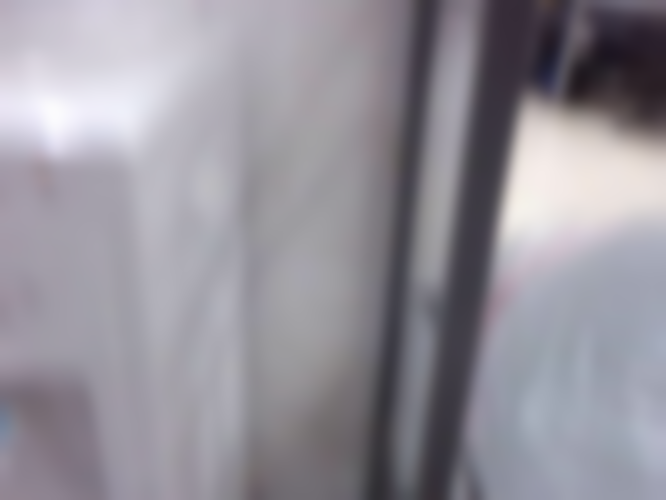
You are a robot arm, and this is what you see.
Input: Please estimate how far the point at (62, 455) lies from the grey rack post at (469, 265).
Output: Around 28.7 centimetres.
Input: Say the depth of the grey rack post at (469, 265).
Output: That's 29.9 centimetres.
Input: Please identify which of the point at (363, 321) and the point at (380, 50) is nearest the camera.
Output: The point at (380, 50) is closer.
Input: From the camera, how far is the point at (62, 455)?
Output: Its depth is about 42.7 centimetres.
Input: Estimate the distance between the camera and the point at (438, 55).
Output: 56.5 centimetres from the camera.
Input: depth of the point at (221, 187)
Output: Somewhere near 50.7 centimetres.
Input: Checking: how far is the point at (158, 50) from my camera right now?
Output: I'd say 42.4 centimetres.
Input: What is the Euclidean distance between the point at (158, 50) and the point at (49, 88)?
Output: 9.6 centimetres
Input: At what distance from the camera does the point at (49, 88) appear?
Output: Around 34.4 centimetres.
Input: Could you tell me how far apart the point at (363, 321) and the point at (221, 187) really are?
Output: approx 27.7 centimetres
